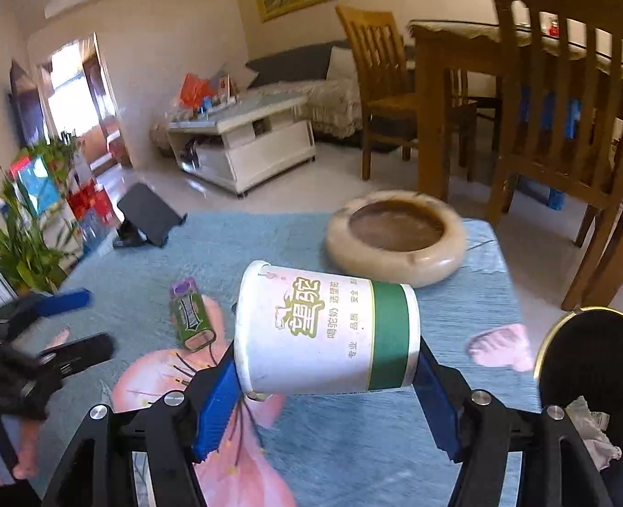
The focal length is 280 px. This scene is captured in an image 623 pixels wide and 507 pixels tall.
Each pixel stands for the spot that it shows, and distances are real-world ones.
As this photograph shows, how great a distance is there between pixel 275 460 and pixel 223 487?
4.3 centimetres

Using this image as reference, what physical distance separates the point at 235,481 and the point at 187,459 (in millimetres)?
129

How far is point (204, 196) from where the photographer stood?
1.660 m

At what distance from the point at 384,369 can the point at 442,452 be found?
0.100 metres

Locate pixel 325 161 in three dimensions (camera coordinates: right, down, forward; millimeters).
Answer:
(81, -580, 1705)

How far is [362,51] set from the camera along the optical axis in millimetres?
1016

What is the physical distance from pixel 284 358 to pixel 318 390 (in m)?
0.020

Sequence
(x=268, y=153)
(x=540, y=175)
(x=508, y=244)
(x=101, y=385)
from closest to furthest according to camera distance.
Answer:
(x=101, y=385) < (x=540, y=175) < (x=508, y=244) < (x=268, y=153)

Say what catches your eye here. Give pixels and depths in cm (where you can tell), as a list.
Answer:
- worktop [376, 458]: 13.4 cm
- paper cup [326, 334]: 9.3 cm
- cream ashtray [397, 238]: 27.5 cm
- black bin [614, 394]

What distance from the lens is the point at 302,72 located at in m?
2.433

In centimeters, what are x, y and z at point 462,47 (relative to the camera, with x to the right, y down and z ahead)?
(39.3, -56.3, 52.2)

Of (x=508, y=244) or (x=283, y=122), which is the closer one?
(x=508, y=244)

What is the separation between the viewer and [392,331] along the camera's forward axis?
0.096m

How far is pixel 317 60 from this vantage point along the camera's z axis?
2257mm

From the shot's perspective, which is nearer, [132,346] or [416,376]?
[416,376]

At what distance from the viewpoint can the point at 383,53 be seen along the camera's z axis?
110.0cm

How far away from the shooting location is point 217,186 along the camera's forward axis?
5.663 ft

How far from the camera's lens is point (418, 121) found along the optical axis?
778mm
